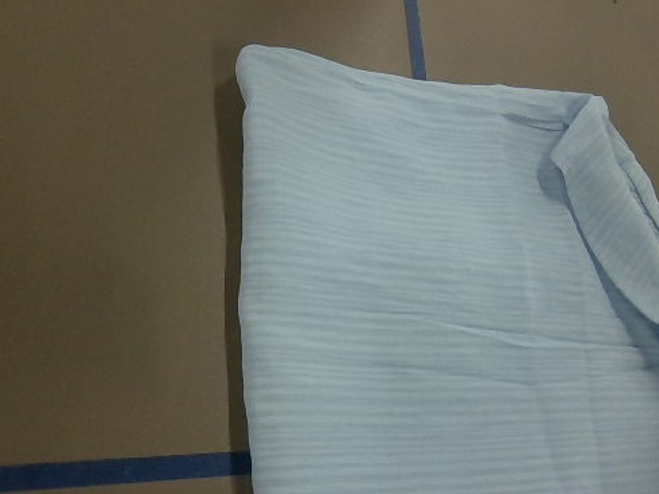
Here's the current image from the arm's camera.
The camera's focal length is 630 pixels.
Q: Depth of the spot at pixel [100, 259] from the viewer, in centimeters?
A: 28.6 centimeters
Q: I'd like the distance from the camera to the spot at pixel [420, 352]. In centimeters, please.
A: 32.4 centimeters
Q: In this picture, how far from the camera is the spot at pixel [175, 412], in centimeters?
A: 27.5 centimeters
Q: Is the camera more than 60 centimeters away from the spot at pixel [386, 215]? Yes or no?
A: no
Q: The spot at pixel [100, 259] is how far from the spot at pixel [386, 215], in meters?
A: 0.149 meters
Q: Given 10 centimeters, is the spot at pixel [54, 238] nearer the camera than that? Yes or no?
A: no
